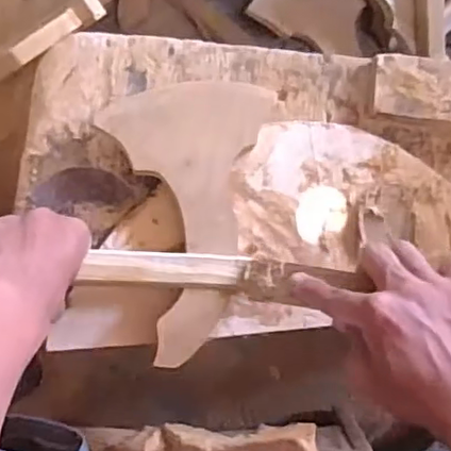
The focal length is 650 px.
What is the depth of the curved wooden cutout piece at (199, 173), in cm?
54.3
